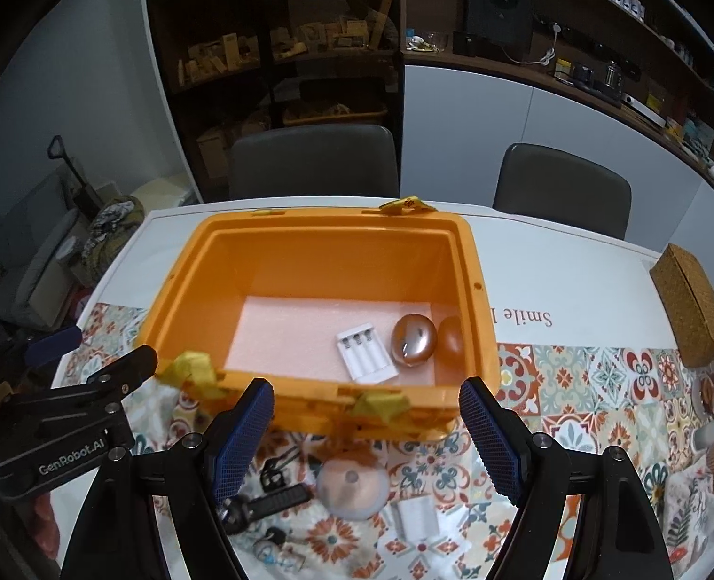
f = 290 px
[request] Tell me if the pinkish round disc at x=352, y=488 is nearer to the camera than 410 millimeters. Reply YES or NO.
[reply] YES
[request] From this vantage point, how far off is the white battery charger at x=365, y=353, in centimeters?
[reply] Roughly 32.3 centimeters from the viewpoint.
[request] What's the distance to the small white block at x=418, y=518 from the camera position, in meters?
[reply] About 0.206 meters.
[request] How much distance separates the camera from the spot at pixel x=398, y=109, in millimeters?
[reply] About 761 millimeters from the camera.
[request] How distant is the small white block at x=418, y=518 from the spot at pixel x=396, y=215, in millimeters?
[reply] Best guess: 298 millimeters.
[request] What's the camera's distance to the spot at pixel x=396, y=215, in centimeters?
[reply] It's roughly 28.0 centimeters from the lens.
